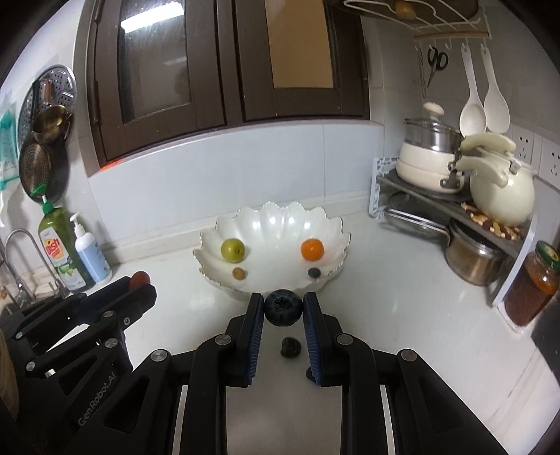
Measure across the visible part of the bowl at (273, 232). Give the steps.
Actual size ≈ 27.0 cm
Opposite edges: (194, 254), (348, 245)
Size in pixels = √((348 - 194)² + (254 - 245)²) = 154 px
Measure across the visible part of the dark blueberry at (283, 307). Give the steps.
Actual size ≈ 2.1 cm
Opposite edges: (283, 289), (283, 326)
Size in pixels = 326 - 289 = 37 px
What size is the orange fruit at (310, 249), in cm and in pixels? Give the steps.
Actual size ≈ 4.3 cm
Opposite edges: (301, 253), (323, 246)
Size in pixels = √((323 - 301)² + (253 - 246)²) = 23 px
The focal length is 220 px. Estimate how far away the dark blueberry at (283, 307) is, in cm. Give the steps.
Distance from the camera = focal length × actual size / size in pixels = 220 × 2.1 / 37 = 12.5 cm
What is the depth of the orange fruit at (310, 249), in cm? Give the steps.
Distance from the camera = focal length × actual size / size in pixels = 220 × 4.3 / 23 = 41.1 cm
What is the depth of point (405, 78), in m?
0.403
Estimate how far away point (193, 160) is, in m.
0.417
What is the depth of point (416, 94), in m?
0.435
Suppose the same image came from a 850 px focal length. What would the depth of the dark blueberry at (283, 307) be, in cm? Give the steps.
Distance from the camera = focal length × actual size / size in pixels = 850 × 2.1 / 37 = 48.2 cm
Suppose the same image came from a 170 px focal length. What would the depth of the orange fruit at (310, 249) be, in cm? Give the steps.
Distance from the camera = focal length × actual size / size in pixels = 170 × 4.3 / 23 = 31.8 cm
